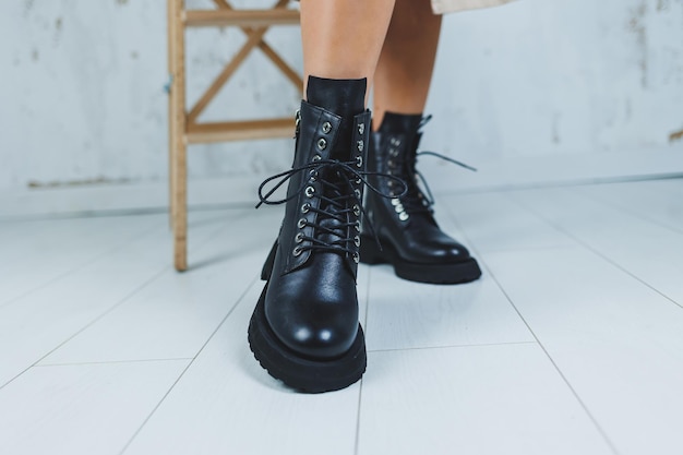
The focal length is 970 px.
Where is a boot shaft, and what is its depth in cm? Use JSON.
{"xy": [325, 187], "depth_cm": 99.5}
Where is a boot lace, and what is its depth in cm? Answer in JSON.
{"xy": [331, 203], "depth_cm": 99.4}
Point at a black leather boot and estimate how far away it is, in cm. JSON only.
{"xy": [316, 254], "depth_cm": 98.0}
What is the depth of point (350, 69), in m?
0.99
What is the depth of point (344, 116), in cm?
98.5
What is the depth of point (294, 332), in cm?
91.6
